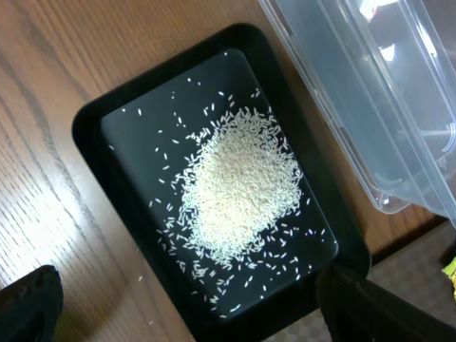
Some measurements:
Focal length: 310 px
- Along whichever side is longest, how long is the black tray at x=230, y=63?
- I'd guess 0.291 metres.
